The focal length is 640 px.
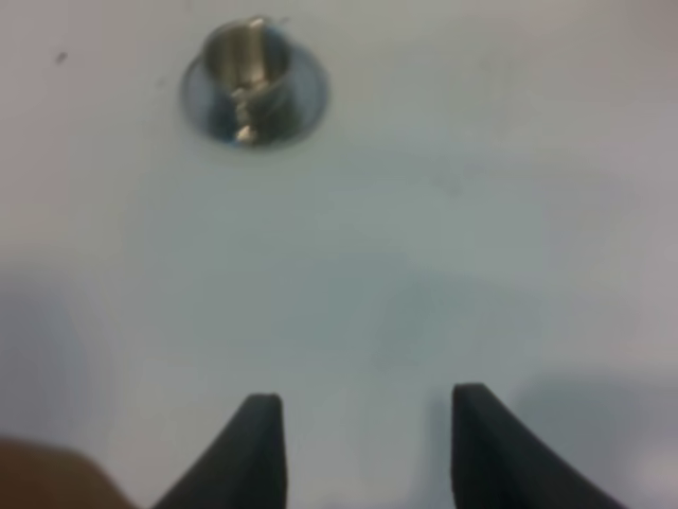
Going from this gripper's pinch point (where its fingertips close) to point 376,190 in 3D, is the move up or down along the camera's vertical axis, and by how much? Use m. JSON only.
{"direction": "up", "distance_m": 0.072}

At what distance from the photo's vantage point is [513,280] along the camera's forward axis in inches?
15.52

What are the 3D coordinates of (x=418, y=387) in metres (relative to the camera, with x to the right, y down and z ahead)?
(0.043, 0.074, 0.360)

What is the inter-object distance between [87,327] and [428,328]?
19.5 centimetres

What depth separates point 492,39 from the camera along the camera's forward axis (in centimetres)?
48.7

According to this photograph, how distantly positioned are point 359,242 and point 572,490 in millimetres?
324

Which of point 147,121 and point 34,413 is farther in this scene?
point 147,121

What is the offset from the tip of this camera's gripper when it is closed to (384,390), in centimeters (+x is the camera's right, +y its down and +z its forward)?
(2.1, 4.5, 23.8)

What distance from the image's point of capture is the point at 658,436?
35.2 cm

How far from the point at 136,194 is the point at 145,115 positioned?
0.06 m

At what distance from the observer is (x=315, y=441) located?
0.34 meters

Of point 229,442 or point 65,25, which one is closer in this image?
point 229,442

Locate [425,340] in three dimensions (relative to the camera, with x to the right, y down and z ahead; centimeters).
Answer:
(4.9, 4.9, 37.4)

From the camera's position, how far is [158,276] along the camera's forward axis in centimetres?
38.6

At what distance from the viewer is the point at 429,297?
0.39 metres

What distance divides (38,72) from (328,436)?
0.32 m

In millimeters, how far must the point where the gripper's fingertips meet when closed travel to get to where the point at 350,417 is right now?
238

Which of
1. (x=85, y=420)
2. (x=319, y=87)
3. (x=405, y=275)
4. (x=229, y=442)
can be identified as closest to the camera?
(x=229, y=442)

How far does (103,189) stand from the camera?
412 millimetres

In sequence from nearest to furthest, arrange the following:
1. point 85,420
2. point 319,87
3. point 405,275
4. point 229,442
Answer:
point 229,442
point 85,420
point 405,275
point 319,87

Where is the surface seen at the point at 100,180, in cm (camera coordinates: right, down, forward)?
(-15.4, -4.8, 41.5)

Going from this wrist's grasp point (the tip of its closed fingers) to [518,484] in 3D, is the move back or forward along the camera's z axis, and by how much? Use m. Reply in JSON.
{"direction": "back", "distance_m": 0.037}

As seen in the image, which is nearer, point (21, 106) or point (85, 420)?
point (85, 420)

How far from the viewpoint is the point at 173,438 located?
342 mm

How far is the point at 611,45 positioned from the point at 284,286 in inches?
12.33

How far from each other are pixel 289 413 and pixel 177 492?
27.1 cm

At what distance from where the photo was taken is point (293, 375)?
36.0 centimetres
